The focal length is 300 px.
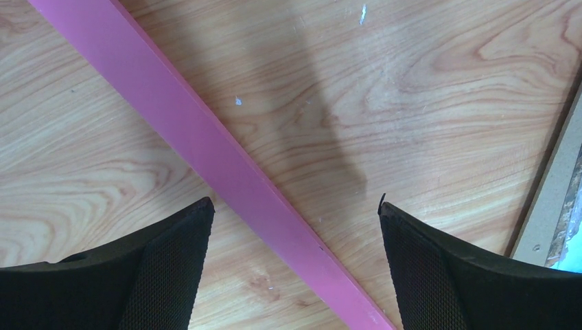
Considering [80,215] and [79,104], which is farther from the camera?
[80,215]

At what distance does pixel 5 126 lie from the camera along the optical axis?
0.415 ft

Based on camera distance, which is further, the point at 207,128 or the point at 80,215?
the point at 80,215

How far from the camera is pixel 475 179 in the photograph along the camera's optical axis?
6.51 inches

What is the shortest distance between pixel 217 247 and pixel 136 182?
0.183ft

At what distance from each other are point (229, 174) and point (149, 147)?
1.59 inches

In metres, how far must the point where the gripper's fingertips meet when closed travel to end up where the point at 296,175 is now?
0.015

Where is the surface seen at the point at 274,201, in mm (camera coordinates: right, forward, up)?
(-10, 142, -16)

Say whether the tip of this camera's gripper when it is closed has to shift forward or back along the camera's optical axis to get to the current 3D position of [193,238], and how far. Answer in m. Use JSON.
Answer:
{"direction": "back", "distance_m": 0.029}

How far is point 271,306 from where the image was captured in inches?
7.68

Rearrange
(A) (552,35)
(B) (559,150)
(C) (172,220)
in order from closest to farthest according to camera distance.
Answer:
(C) (172,220)
(A) (552,35)
(B) (559,150)

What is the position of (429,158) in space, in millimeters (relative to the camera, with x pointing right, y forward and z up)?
(70, 156, 5)

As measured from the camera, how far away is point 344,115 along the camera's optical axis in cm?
14.1

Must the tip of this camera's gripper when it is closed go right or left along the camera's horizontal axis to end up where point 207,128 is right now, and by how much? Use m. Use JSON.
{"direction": "left", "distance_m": 0.037}

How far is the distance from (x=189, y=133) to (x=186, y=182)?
3.3 centimetres

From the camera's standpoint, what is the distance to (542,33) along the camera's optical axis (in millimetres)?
132

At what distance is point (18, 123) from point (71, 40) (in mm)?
49

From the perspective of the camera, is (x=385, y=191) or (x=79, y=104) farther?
(x=385, y=191)

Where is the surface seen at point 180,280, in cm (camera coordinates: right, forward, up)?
(-4.2, 10.7, -4.1)

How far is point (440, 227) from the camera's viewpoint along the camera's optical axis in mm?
179

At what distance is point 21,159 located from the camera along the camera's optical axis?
0.134 metres

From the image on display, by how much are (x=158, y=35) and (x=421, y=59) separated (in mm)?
112

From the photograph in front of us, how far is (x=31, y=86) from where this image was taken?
0.395 feet

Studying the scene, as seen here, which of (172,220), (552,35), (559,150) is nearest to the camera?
(172,220)

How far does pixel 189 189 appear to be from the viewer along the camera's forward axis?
0.149m

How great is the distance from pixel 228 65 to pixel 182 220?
0.216ft

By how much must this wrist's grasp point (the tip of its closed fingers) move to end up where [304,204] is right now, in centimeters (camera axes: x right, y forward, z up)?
(0.5, 1.1, -0.1)
